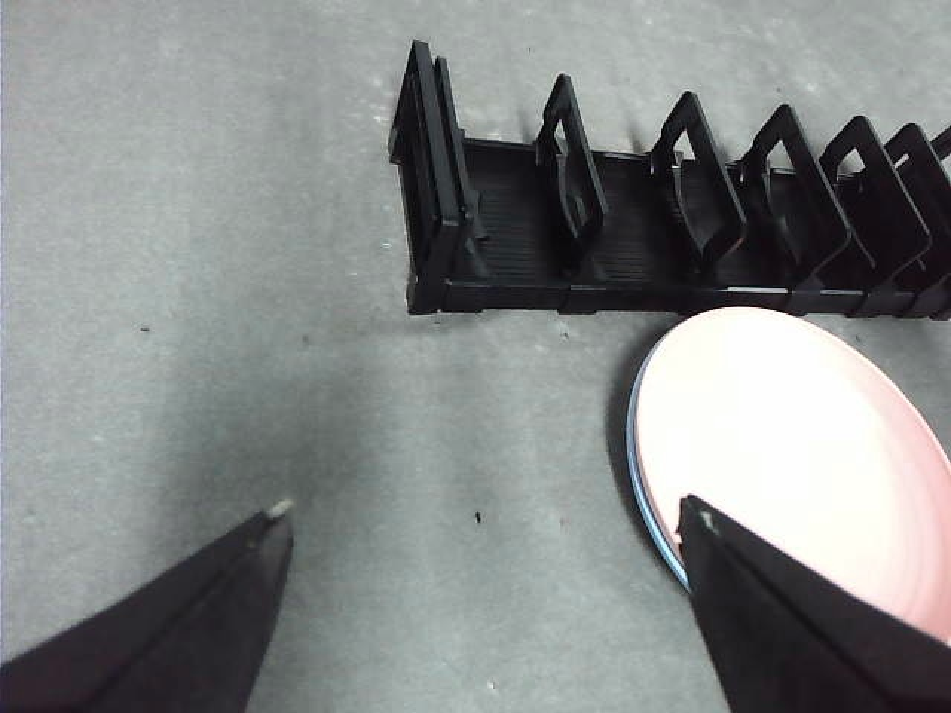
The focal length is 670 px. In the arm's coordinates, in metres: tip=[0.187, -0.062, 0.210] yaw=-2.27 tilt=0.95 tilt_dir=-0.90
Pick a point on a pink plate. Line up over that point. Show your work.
Pink plate: pixel (803, 462)
Going straight down, the gripper lands at: (365, 671)
Gap right in the picture: about 0.241 m
Gap up in the picture: about 0.118 m
Picture right, in the arm's axes = (cos(yaw), sin(yaw)) = (cos(-2.27), sin(-2.27)) = (-0.644, -0.765)
Picture up, in the arm's axes = (-sin(yaw), cos(yaw)) = (0.765, -0.644)
Move = gap right * picture right + gap up * picture up = 0.241 * (-0.644, -0.765) + 0.118 * (0.765, -0.644) = (-0.065, -0.260) m
New position = tip + move = (0.187, -0.062) + (-0.065, -0.260) = (0.122, -0.322) m
Length of the move = sqrt((-0.065)^2 + (-0.260)^2) = 0.268 m
Already lined up (within 0.02 m)? 0.268 >= 0.02, so no
